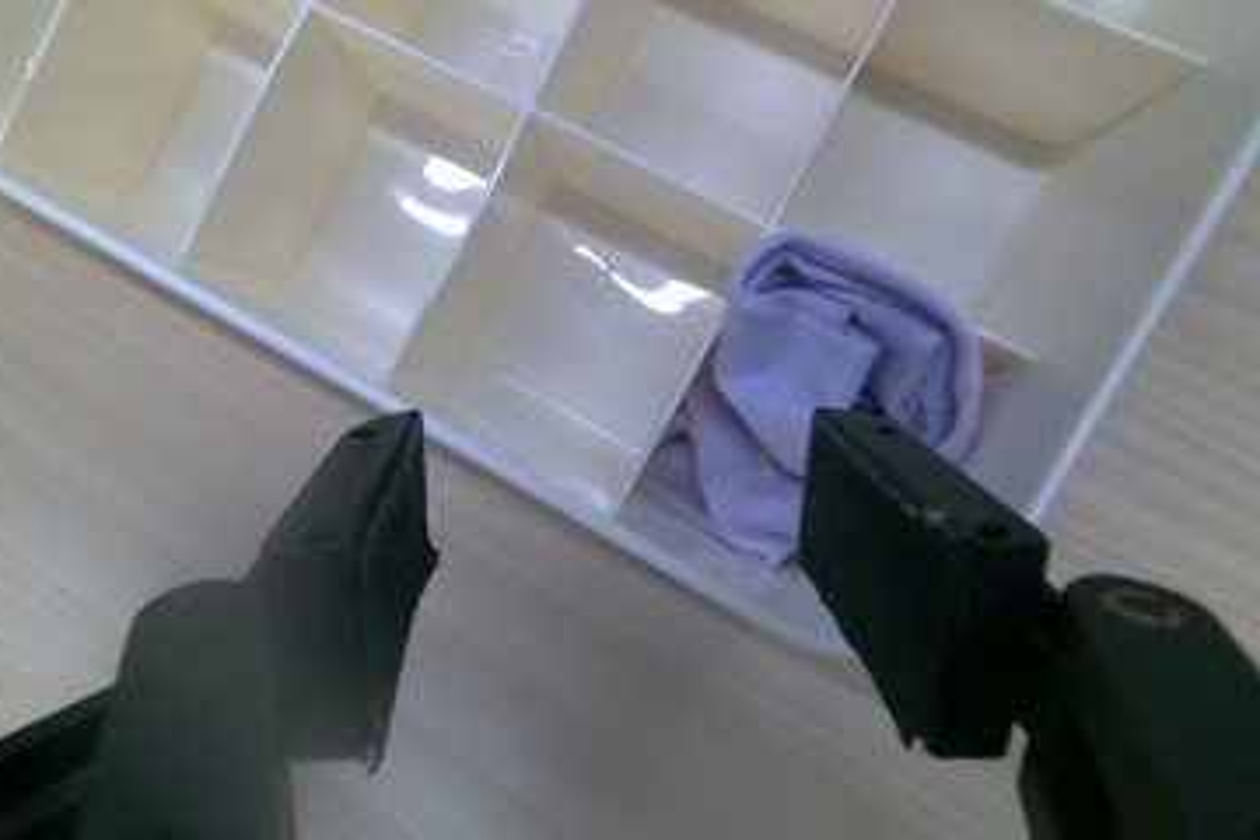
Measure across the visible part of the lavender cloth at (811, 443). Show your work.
Real size: about 6.6 cm
Edge pixels: (758, 555), (894, 270)
Size in the image = sqrt((894 - 758)^2 + (555 - 270)^2) = 316 px
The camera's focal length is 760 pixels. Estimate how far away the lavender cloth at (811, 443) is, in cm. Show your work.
Depth = focal length * real size / size in the image = 760 * 6.6 / 316 = 15.9 cm
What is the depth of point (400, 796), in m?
0.22
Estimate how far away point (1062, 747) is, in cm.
6.4
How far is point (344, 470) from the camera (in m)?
0.08
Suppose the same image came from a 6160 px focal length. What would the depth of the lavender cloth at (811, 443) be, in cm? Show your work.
Depth = focal length * real size / size in the image = 6160 * 6.6 / 316 = 128.7 cm
